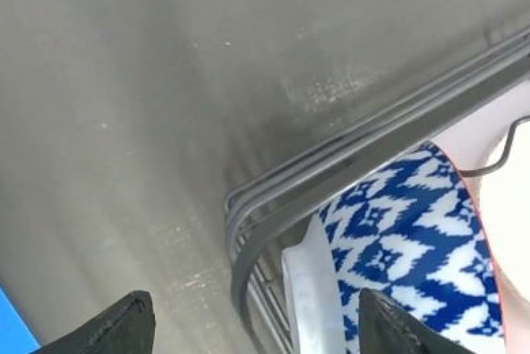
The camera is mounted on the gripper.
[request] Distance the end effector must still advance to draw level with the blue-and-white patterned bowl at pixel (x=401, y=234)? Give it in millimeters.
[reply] Roughly 30 millimeters ahead of the tips.
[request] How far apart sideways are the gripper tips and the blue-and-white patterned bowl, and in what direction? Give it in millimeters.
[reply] My estimate is 48 millimeters to the right.
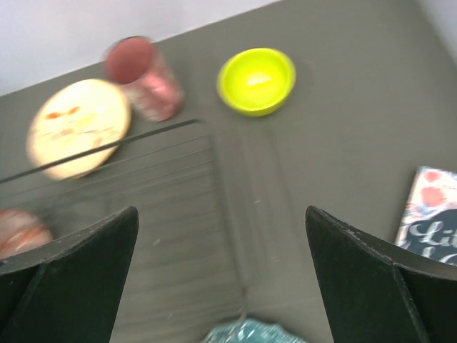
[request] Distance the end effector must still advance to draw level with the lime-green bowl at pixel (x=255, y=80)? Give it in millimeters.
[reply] Roughly 332 millimeters ahead of the tips.
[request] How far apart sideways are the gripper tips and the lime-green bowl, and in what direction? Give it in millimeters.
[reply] My estimate is 50 millimeters to the right.
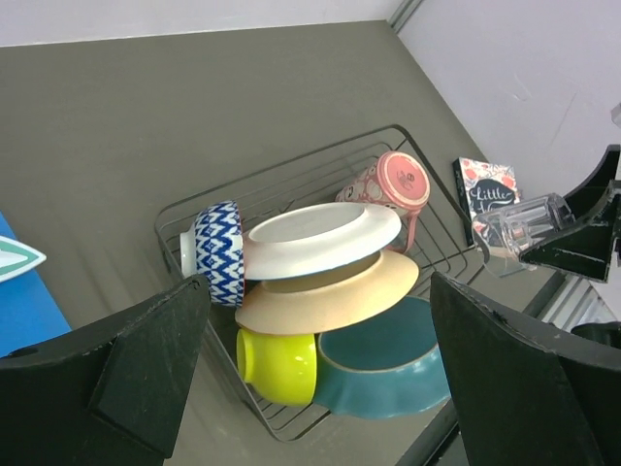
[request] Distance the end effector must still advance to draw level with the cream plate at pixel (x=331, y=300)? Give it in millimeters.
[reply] Roughly 93 millimeters ahead of the tips.
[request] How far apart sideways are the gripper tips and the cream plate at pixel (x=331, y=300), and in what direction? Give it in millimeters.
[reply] My estimate is 12 millimeters to the right.
